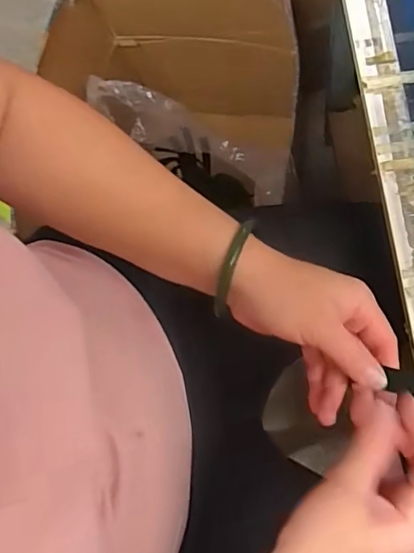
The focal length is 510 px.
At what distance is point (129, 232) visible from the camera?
0.34 metres

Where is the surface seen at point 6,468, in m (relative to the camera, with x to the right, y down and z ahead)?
(-0.078, 0.077, 0.243)

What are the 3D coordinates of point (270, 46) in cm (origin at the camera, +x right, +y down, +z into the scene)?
(13.4, -47.1, 100.5)

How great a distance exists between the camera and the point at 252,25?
0.95 meters

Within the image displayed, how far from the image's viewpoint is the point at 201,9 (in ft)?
3.08

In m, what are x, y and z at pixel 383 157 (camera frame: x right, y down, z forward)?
(0.160, -0.108, 0.432)

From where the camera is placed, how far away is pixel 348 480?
293 millimetres

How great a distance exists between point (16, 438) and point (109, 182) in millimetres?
155

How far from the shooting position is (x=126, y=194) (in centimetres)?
33.8

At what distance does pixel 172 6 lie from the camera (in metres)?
0.95

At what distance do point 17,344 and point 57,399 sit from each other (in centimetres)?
3.3

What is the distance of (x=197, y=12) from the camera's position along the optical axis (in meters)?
0.95

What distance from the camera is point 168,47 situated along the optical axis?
3.559ft

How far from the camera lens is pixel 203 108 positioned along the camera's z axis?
1.32 meters
